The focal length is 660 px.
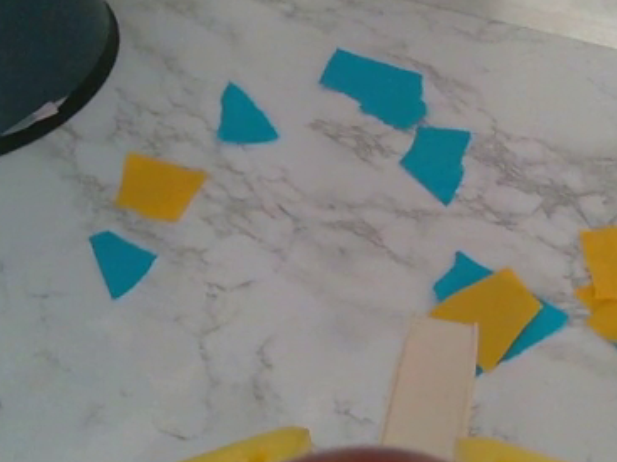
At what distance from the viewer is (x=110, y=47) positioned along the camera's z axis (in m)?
0.539

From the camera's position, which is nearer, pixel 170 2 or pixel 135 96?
pixel 135 96

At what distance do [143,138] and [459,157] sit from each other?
0.756 feet

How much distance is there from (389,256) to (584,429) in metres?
0.154

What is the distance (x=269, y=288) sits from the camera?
1.371 feet

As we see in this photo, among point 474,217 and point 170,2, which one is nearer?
point 474,217

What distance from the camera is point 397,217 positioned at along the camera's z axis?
44.3cm

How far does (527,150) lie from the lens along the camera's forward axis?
47.0 centimetres

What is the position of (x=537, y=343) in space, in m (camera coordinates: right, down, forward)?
(0.137, 0.067, 0.385)

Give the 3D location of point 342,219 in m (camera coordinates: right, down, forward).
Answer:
(0.023, -0.008, 0.444)

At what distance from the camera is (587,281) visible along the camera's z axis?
0.406 m

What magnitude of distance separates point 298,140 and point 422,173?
95 mm

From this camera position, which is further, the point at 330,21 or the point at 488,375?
the point at 330,21

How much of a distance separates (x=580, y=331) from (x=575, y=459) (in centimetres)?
7.7

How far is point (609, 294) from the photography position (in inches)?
15.67

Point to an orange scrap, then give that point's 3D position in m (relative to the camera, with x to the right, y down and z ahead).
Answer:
(490,311), at (0.110, 0.049, 0.394)

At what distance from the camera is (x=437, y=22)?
1.813ft

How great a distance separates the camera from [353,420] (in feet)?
1.207
